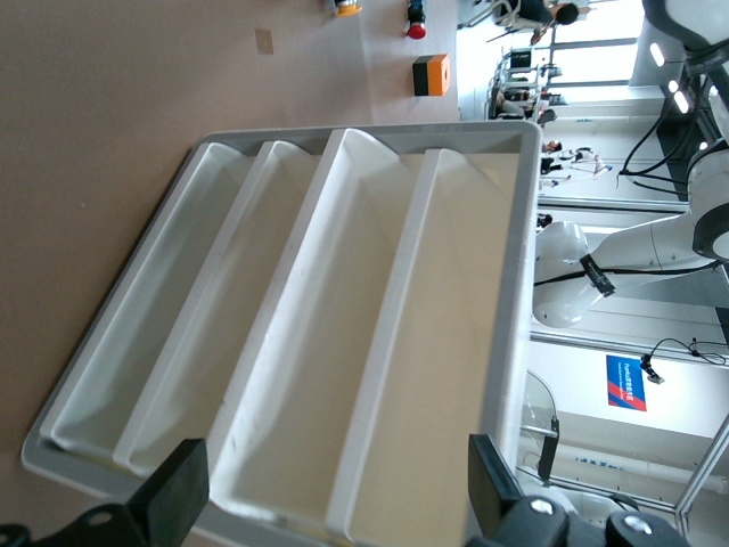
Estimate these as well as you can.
Input: How far away is the bolt at pixel x=633, y=523 from the hand's fingertips?
Output: around 9.7 cm
